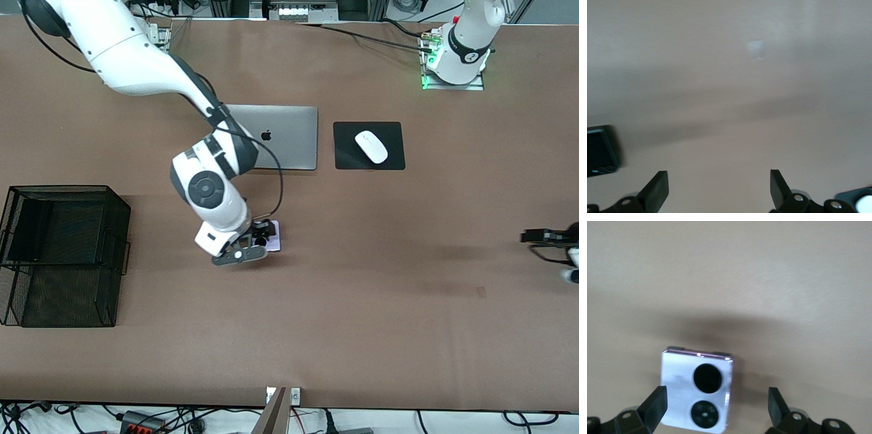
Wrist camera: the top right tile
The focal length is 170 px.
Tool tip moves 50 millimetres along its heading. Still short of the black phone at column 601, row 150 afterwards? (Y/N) Y.
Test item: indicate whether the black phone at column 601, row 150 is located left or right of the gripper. Left.
